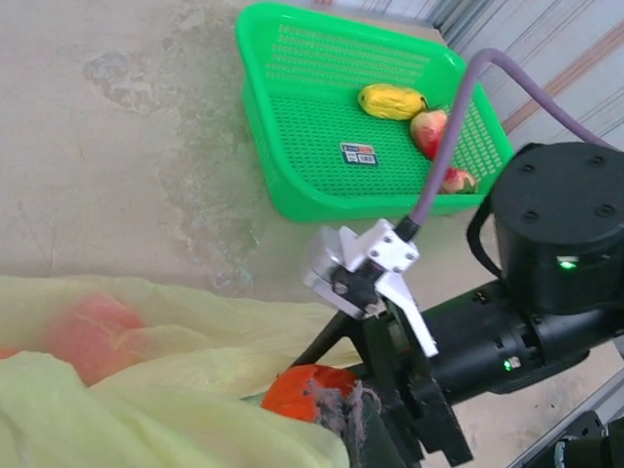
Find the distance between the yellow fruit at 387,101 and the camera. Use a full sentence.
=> The z-distance from the camera to the yellow fruit at 387,101 is 61.9 cm.
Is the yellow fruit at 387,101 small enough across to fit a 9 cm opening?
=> Yes.
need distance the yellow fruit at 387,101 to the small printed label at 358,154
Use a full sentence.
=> From the yellow fruit at 387,101 to the small printed label at 358,154 it is 9.4 cm.
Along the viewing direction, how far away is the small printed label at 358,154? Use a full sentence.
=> Measured from the camera, the small printed label at 358,154 is 59.6 cm away.
